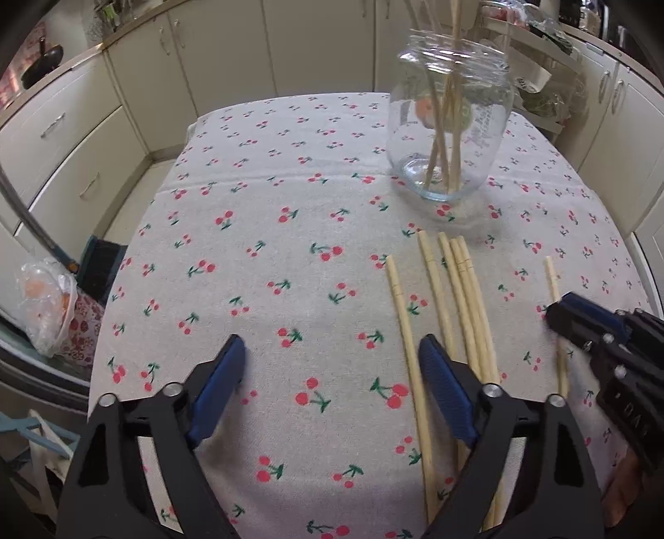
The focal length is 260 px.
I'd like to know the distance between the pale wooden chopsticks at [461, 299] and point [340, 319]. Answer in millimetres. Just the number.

69

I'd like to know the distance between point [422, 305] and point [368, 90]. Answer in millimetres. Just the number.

957

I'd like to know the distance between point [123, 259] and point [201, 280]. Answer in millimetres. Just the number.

89

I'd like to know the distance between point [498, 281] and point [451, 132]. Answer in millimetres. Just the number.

97

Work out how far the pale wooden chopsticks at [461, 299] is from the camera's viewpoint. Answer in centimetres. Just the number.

13.0

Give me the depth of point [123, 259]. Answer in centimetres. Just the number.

15.7

